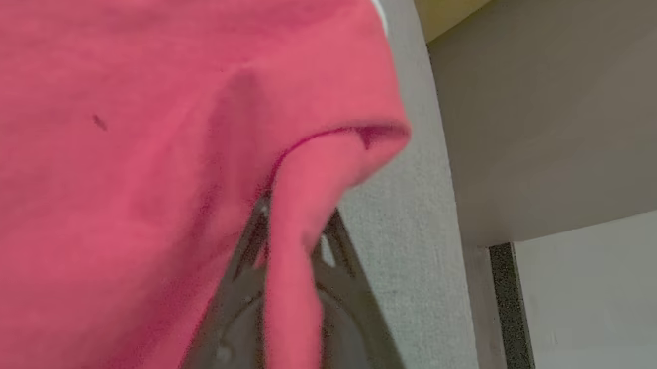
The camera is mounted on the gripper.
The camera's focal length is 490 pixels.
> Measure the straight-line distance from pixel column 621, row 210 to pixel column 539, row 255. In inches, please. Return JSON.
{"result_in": 6.2}
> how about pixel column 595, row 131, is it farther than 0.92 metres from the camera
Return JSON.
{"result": false}
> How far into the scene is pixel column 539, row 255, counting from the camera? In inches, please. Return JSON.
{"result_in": 28.7}
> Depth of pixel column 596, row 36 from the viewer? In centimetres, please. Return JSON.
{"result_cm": 44.1}
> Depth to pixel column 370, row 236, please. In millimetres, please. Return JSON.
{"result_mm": 212}
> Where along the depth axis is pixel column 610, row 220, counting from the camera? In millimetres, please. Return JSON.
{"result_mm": 640}
